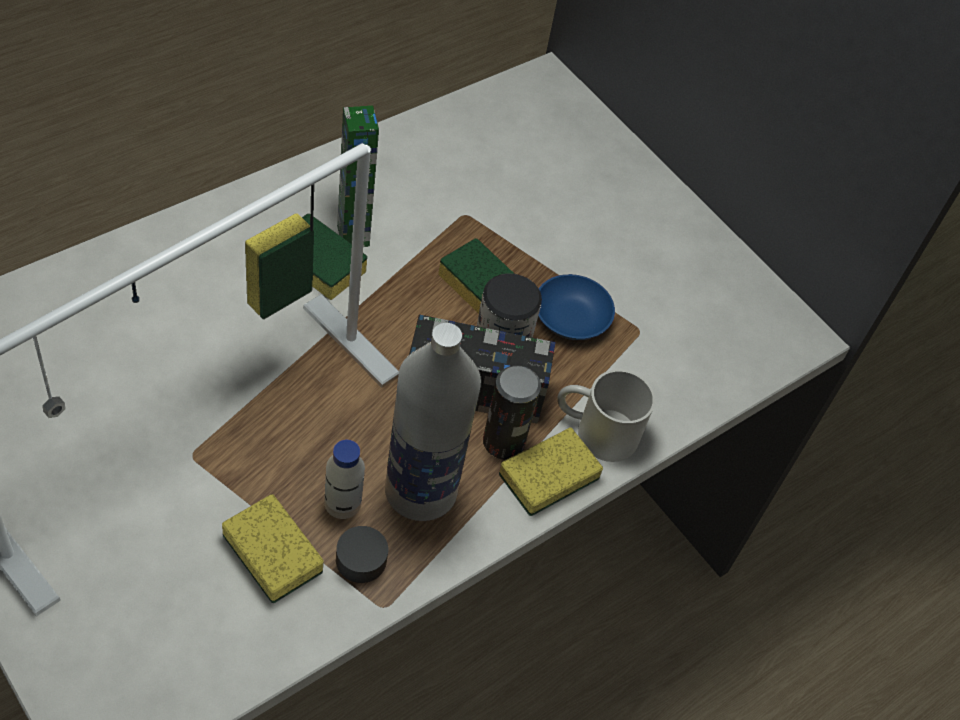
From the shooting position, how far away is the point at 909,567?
2388mm

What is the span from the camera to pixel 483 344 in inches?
62.75

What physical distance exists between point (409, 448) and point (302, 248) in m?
0.25

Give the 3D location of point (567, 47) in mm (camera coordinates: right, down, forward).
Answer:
(136, -486, 2022)

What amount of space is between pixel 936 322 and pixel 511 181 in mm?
1272

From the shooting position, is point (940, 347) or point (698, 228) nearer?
point (698, 228)

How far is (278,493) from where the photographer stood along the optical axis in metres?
1.54

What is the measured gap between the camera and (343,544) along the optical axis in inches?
58.33

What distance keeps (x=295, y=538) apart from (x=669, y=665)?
3.168 feet

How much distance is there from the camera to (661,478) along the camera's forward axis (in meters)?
2.35

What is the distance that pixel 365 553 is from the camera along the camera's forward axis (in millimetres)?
1478

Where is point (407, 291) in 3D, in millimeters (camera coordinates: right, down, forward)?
(-97, -92, 1743)

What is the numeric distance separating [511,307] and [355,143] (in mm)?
281

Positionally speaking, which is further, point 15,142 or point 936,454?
point 15,142

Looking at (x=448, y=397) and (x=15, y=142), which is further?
(x=15, y=142)

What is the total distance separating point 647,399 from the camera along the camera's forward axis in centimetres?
160.0

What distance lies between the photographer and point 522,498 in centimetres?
155.9
